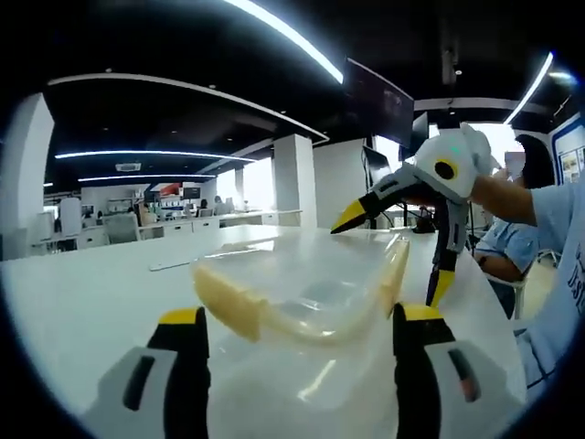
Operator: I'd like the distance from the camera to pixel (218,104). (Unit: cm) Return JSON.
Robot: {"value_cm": 279.7}
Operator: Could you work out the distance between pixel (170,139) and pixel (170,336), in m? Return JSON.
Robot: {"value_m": 4.933}
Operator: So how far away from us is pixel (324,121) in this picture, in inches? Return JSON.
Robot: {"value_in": 156.6}
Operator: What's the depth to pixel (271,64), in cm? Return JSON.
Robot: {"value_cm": 210.2}
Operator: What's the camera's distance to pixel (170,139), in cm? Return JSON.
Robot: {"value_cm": 352.5}
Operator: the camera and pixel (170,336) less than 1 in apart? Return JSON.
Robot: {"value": false}
